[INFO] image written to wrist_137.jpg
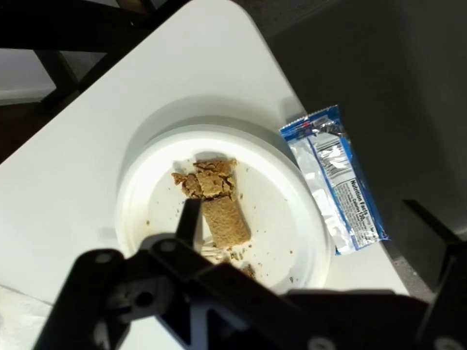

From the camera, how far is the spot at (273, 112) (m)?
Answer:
~0.314 m
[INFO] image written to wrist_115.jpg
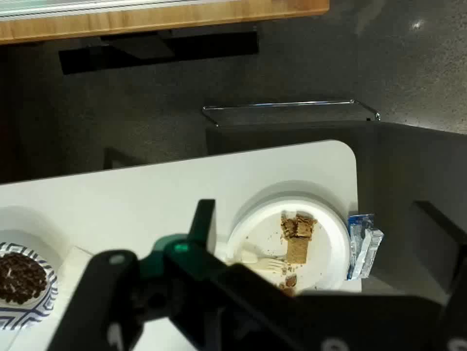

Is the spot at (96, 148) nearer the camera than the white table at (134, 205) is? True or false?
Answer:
False
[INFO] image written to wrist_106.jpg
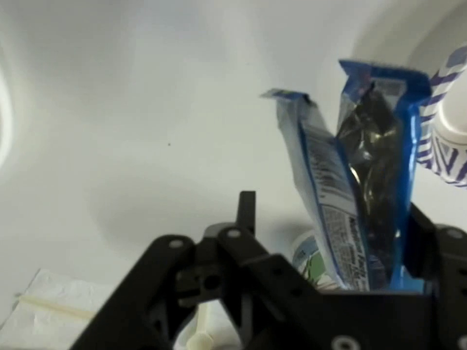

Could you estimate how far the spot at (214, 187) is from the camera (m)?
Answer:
~0.298 m
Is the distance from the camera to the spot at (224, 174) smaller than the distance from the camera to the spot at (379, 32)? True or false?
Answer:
False
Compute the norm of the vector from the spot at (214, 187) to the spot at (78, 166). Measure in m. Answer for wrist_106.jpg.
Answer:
~0.104 m
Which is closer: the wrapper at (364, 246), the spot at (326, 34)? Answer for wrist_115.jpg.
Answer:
The wrapper at (364, 246)
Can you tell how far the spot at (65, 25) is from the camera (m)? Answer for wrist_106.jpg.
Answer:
~0.209 m
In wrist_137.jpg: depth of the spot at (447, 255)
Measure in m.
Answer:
~0.124 m
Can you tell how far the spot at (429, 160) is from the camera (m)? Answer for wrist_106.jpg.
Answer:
~0.241 m
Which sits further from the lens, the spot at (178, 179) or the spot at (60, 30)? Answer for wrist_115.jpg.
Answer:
The spot at (178, 179)
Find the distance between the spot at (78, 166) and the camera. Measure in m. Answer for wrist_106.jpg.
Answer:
~0.278 m
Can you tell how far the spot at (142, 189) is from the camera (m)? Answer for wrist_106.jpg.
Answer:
~0.296 m
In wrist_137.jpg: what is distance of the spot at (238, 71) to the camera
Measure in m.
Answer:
~0.313 m
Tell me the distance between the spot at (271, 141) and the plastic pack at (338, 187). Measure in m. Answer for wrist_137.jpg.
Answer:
~0.074 m
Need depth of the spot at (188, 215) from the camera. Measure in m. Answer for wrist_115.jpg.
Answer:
~0.608 m
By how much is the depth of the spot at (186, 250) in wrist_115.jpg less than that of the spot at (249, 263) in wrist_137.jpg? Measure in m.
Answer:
0.251 m
